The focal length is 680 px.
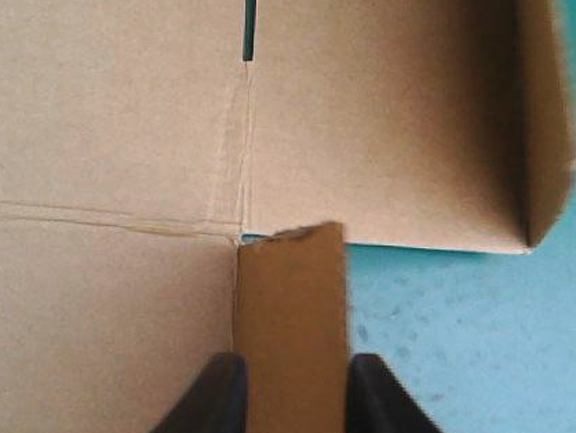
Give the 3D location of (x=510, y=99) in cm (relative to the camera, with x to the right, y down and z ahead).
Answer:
(8.7, -4.6, 26.8)

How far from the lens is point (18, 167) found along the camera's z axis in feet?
0.666

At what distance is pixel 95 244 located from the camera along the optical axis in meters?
0.206

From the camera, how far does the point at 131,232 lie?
8.29 inches

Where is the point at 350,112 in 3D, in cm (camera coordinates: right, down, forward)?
(2.2, -3.7, 24.3)

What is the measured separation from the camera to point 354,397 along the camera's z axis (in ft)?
0.342

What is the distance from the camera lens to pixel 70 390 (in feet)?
0.648

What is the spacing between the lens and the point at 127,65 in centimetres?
22.0

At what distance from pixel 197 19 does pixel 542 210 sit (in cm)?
14.0

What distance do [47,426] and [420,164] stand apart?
0.151 metres

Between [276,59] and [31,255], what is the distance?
0.104m

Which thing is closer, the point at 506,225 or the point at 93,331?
the point at 93,331

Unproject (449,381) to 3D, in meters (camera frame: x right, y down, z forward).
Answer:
(0.057, 0.058, 0.241)

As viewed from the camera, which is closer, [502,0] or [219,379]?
[219,379]

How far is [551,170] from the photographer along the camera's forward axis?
241 mm

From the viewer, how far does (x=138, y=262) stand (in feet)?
0.688

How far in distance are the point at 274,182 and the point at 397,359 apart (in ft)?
0.245

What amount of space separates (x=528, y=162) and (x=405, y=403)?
7.30 inches

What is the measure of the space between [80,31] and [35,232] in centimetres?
6.6

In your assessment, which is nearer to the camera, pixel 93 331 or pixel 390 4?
pixel 93 331

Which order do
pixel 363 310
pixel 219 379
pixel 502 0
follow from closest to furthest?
pixel 219 379 < pixel 363 310 < pixel 502 0

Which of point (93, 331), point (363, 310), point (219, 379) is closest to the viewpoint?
point (219, 379)

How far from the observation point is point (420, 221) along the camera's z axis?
0.245m
